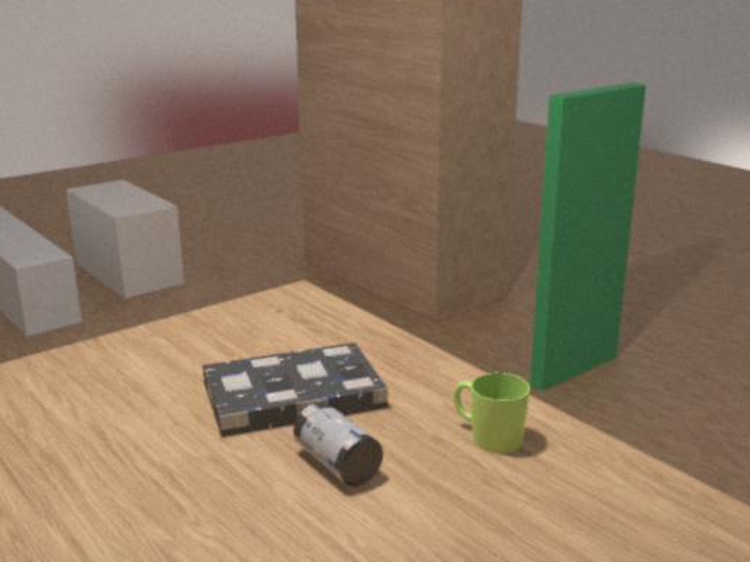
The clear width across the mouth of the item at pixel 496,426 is 0.077 m.
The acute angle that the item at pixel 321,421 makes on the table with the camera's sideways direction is 55 degrees.
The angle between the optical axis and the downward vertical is 69 degrees.
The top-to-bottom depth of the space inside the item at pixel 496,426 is 0.078 m.
